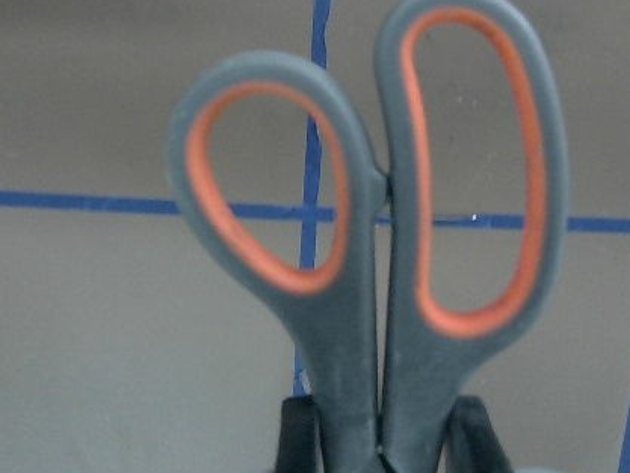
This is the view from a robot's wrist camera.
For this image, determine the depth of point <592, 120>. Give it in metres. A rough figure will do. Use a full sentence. Seen from the camera, point <592, 120> lies at a depth of 0.44 metres.
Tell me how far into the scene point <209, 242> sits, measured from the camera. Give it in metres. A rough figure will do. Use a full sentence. The distance between the lens and point <209, 242> is 0.14 metres.
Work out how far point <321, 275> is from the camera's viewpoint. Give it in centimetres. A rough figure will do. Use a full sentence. Point <321, 275> appears at a camera distance of 14 centimetres.
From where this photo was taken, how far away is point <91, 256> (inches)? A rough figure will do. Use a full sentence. Point <91, 256> is at a depth of 18 inches.
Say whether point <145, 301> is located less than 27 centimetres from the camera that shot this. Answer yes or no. no
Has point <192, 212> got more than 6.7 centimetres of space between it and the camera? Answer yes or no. yes
